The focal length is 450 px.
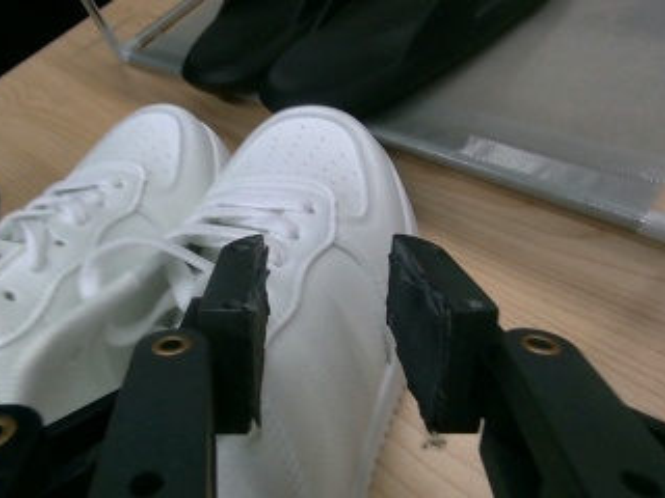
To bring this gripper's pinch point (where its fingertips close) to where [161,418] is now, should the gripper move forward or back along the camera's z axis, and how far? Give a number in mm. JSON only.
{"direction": "back", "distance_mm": 59}

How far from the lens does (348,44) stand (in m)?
0.287

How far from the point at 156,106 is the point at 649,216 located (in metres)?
0.251

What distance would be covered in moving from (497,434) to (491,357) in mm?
12

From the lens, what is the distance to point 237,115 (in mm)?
332

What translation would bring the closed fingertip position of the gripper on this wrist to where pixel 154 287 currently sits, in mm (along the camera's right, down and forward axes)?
(-58, 6, 33)

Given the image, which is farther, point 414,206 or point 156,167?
point 414,206

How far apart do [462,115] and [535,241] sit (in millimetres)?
93

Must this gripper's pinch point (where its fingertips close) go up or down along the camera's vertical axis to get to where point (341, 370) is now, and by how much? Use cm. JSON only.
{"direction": "down", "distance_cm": 3.1}

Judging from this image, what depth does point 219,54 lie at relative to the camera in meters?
0.316

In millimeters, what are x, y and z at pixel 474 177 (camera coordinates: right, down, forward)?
(75, -38, 249)

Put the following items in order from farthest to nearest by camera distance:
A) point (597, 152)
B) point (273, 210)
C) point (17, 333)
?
point (597, 152) > point (273, 210) > point (17, 333)

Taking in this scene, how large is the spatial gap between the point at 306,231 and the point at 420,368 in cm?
8.2

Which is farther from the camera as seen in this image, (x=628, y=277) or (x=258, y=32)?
(x=258, y=32)

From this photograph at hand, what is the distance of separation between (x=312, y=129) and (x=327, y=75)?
0.256 ft

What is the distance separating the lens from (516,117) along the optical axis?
262 mm

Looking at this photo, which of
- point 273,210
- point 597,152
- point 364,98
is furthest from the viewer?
point 364,98

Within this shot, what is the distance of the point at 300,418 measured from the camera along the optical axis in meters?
0.117

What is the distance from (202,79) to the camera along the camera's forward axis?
31.3 cm

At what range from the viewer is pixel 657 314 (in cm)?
18.9

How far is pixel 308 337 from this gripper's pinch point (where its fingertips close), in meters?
0.028

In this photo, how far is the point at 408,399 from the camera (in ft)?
0.618

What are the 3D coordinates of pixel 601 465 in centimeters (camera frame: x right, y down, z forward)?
(2.9, 2.4, 5.2)

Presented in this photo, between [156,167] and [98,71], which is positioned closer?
[156,167]

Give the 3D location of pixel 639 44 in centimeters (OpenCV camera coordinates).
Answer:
(17.6, -11.9, 27.6)

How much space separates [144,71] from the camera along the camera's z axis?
15.98 inches
